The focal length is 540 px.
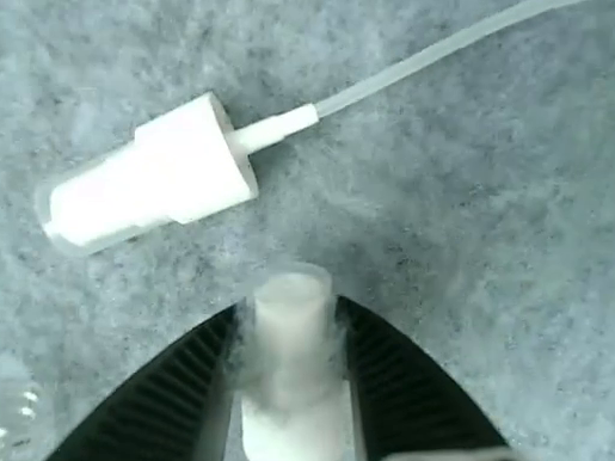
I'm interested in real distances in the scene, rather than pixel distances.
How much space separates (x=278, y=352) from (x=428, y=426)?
3.6 cm

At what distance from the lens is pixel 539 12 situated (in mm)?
113

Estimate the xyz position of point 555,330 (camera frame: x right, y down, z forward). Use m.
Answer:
(0.073, 0.029, 0.161)

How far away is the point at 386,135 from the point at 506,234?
45 mm

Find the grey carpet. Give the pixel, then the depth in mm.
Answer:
(502,250), 143 mm

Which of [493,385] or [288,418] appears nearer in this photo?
[288,418]

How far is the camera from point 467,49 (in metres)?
0.115

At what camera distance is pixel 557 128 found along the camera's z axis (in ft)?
0.417

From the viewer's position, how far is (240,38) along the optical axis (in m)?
0.107

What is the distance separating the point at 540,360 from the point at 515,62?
0.094m

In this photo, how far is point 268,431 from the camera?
0.116 m

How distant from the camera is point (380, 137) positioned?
0.400 ft

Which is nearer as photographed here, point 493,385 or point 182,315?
point 182,315

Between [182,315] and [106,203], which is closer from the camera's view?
[106,203]

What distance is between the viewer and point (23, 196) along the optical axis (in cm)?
11.9

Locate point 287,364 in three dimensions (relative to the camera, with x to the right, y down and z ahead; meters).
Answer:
(-0.004, 0.028, 0.110)

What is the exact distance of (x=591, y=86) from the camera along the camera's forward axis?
12.3cm

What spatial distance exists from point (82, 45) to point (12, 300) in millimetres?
68
